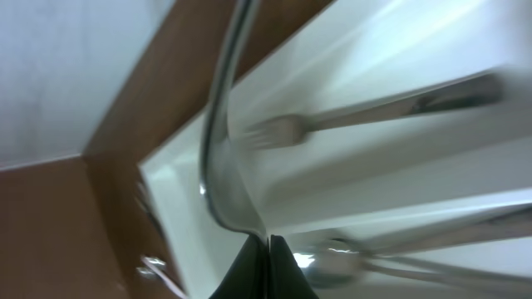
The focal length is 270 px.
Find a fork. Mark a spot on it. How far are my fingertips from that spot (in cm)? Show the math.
Where the fingertips would meet: at (263, 247), depth ≈ 9.5 cm
Fork: at (471, 91), depth ≈ 14.2 cm
Ahead = object depth − fingertip depth = 14.2 − 9.5 = 4.7 cm
Right of the fingertips ≈ 11.1 cm
Down from the fingertips ≈ -6.5 cm
Total distance = √(ahead² + right² + down²) = √(4.7² + 11.1² + (-6.5)²) = 13.7 cm
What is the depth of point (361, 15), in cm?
13.2
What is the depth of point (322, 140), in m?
0.21
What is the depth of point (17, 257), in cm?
67.6
